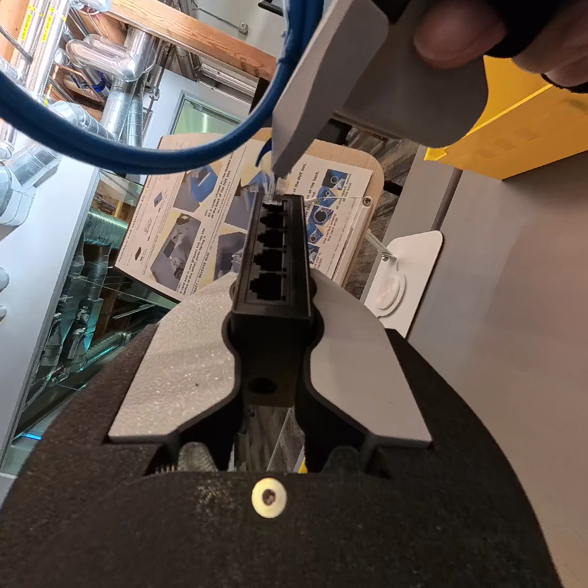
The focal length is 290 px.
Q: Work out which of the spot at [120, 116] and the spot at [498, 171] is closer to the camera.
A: spot at [498, 171]
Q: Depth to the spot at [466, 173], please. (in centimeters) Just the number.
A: 46.6
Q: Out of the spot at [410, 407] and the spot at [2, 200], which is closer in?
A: spot at [410, 407]
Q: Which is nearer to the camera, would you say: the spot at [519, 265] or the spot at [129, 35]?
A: spot at [519, 265]
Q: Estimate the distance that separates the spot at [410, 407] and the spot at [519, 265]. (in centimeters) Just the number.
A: 33.5
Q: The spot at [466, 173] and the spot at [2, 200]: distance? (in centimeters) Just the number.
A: 294.3
